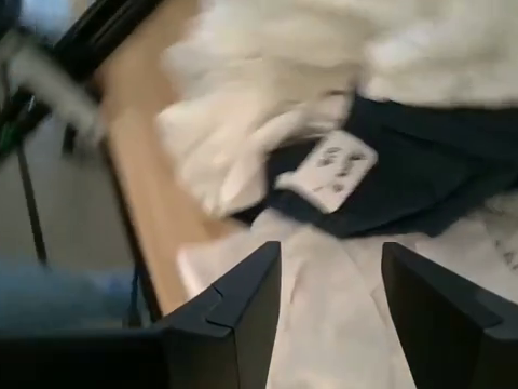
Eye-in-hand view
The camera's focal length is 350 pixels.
Query: Which side would I find the navy garment at (436,172) on relative to my fingers, left or right? Use a full sentence.
Result: The navy garment at (436,172) is positioned to the gripper's right.
Query: Forward distance along the approach axis, fingertips to the navy garment at (436,172)? Use a full sentence.
Result: Counting only the direction the gripper points, the navy garment at (436,172) is ahead of the jaw tips by 9.8 centimeters.
